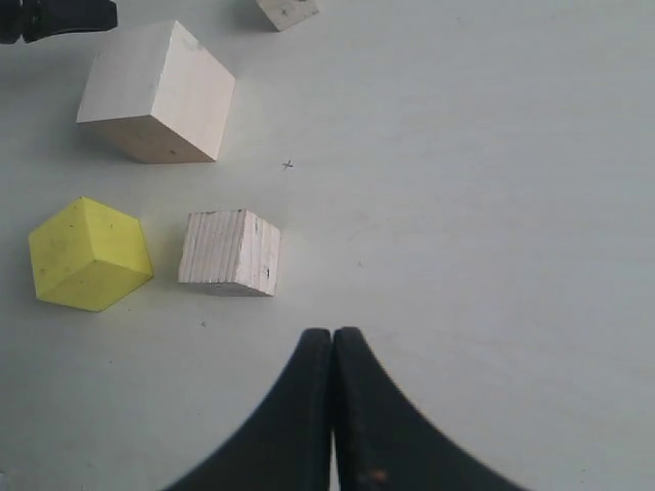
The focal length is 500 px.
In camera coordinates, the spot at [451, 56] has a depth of 359 mm.
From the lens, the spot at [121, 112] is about 360 mm away.
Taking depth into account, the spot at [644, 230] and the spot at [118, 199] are 404 mm apart.
